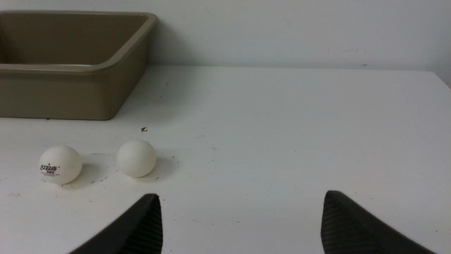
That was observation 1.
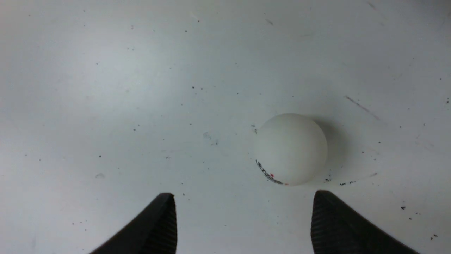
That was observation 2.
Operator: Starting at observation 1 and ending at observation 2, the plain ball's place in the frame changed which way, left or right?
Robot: Right
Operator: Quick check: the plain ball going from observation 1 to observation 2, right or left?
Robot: Right
